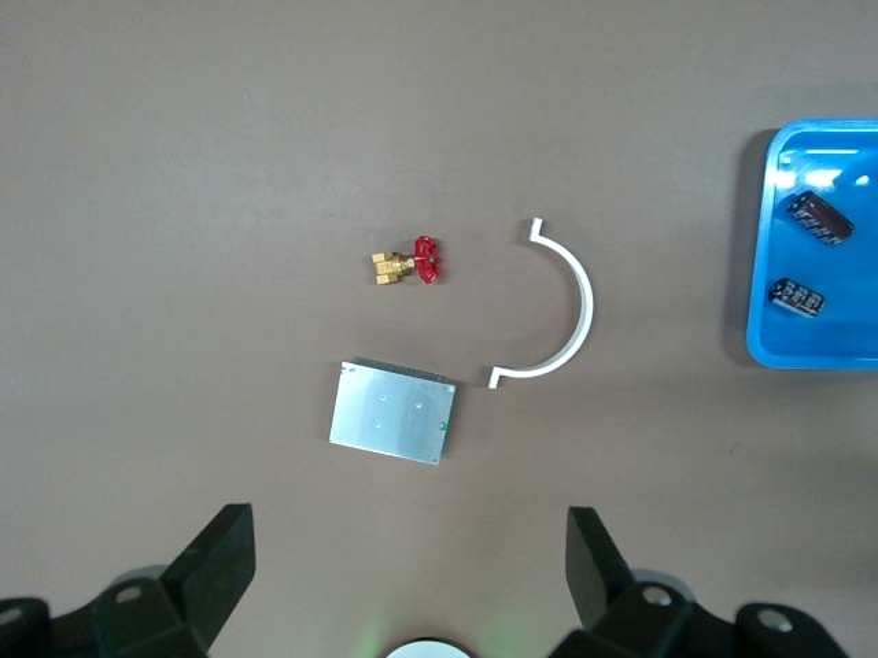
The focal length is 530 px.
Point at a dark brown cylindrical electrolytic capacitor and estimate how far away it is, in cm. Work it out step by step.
Pixel: (827, 225)
Endpoints: (796, 199), (845, 239)
Size in pixels = √((845 − 796)² + (239 − 199)²) = 63 px
Actual size ≈ 6.6 cm
Distance = focal length × actual size ÷ size in pixels = 530 × 6.6 ÷ 63 = 55.5 cm
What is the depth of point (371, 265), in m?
0.616
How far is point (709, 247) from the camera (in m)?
0.596
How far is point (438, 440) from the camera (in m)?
0.610
